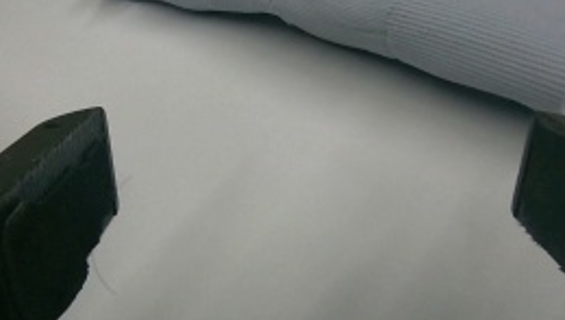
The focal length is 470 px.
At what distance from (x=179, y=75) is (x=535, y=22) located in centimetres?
14.4

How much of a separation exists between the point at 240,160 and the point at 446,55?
0.078m

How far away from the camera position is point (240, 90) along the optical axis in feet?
0.645

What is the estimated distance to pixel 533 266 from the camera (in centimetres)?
12.2

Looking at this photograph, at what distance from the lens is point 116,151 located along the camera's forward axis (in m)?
0.191

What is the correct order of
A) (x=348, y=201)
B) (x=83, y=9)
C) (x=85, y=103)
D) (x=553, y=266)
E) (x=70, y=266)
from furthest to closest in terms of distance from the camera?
(x=83, y=9)
(x=85, y=103)
(x=348, y=201)
(x=553, y=266)
(x=70, y=266)

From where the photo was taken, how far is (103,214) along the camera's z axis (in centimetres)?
9.2

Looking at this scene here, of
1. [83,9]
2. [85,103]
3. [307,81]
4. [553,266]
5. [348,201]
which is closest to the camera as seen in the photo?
[553,266]

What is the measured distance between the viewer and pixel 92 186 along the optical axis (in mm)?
88

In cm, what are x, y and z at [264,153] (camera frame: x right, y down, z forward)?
(-0.7, -0.2, 17.1)

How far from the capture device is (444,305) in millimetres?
122

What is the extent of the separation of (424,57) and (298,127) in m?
0.051

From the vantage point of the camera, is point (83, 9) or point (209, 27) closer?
point (209, 27)

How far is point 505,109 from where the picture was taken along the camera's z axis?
6.15 inches

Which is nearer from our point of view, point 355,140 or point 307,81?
point 355,140

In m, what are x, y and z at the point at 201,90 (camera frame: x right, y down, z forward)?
(-0.035, -0.030, 0.203)

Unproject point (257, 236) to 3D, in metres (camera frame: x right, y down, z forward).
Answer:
(-0.008, 0.024, 0.149)

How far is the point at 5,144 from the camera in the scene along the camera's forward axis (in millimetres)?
214

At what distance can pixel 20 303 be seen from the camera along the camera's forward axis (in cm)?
6.7

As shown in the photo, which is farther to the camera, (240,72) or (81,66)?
(81,66)

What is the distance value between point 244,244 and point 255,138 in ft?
0.147

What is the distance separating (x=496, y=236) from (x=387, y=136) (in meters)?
0.049

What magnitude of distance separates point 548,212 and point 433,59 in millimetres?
76
